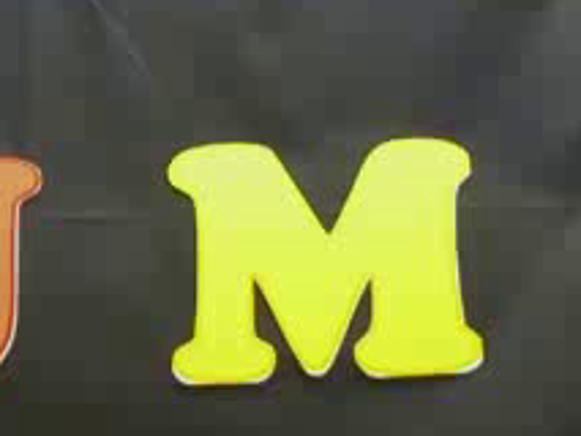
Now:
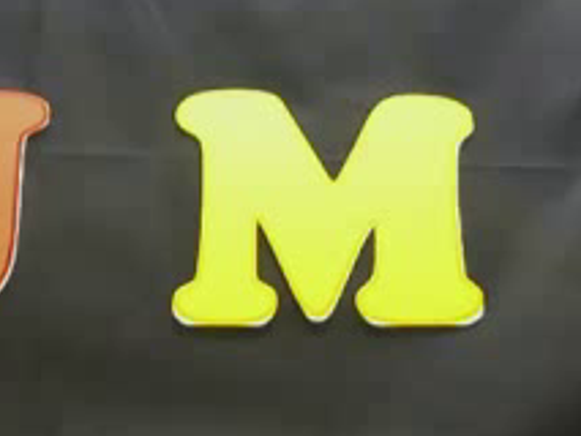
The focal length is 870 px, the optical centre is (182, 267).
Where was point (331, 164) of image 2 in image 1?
[325, 216]
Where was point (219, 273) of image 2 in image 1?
[217, 332]
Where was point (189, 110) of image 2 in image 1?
[181, 167]
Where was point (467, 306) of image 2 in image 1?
[467, 354]
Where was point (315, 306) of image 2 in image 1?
[313, 360]
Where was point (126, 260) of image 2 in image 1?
[125, 322]
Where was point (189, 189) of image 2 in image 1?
[184, 248]
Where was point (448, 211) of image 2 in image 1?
[446, 257]
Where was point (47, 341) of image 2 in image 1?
[53, 404]
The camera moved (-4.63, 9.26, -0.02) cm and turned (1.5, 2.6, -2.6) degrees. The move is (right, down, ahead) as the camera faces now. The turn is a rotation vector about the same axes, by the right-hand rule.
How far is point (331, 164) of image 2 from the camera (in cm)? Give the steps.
In image 1: (325, 216)
Lens distortion: too large to triangulate
Estimated depth ~ 92.3 cm
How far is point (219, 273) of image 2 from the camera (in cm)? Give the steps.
In image 1: (217, 332)
Lens distortion: too large to triangulate
Estimated depth ~ 89.8 cm
